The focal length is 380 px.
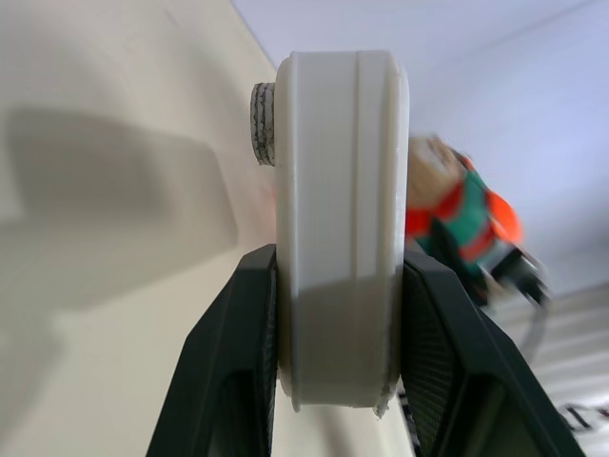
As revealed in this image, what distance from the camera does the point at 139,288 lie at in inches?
6.68

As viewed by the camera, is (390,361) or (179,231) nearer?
(390,361)

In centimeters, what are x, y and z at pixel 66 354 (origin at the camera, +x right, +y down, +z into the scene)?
(-8.4, 4.4, 13.1)

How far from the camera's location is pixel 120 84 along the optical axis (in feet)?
0.664

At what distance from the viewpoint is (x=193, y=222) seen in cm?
22.4

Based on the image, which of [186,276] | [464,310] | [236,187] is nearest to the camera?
[464,310]

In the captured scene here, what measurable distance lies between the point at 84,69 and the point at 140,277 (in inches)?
4.21

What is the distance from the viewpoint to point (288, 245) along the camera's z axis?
0.254ft

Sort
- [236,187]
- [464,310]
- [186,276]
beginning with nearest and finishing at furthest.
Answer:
1. [464,310]
2. [186,276]
3. [236,187]

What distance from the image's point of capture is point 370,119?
0.077 metres

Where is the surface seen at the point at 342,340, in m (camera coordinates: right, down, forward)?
(0.008, 0.023, 0.079)

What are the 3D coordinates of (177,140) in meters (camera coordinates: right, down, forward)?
(-0.079, -0.056, 0.234)

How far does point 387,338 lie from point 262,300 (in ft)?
0.094

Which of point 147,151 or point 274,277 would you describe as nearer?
point 274,277

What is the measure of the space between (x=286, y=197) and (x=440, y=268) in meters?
0.034

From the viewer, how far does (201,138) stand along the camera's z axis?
10.23 inches

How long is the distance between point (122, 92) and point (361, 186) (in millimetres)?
179

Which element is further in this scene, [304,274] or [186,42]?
[186,42]

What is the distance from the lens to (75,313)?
0.138 m

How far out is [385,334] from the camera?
7.8 cm

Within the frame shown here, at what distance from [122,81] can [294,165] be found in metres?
0.174

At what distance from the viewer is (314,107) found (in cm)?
7.7
